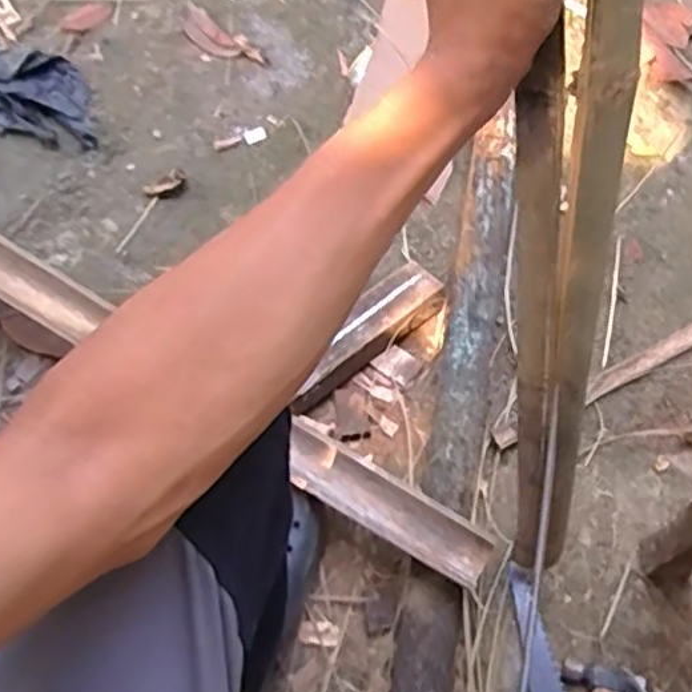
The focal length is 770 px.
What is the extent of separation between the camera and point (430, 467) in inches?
33.84

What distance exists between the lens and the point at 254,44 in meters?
1.21

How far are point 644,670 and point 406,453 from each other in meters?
0.35

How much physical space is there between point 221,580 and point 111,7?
1.11m

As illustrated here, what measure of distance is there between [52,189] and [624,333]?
0.80m

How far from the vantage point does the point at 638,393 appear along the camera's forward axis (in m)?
0.92

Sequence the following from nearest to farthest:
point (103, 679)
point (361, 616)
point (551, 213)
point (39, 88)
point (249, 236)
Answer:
point (249, 236), point (103, 679), point (551, 213), point (361, 616), point (39, 88)

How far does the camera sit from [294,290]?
13.23 inches

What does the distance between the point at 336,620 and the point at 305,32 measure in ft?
2.81

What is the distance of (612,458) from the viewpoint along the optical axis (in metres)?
0.90

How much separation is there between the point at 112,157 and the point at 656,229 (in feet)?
2.53

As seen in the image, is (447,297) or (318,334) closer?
(318,334)

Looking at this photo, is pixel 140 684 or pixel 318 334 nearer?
pixel 318 334

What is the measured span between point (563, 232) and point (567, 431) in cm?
22.4

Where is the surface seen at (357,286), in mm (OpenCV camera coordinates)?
(6, -27, 351)

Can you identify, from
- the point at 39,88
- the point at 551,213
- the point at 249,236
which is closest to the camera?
the point at 249,236

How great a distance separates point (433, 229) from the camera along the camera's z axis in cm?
104.9

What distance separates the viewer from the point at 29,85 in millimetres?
1149

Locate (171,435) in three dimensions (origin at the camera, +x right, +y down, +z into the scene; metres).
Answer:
(-0.070, 0.037, 0.328)

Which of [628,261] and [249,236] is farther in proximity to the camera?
[628,261]

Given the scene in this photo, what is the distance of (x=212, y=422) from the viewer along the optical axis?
332mm

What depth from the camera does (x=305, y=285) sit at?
33.7 centimetres

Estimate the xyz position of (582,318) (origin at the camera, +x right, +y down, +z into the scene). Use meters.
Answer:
(0.167, -0.019, 0.525)
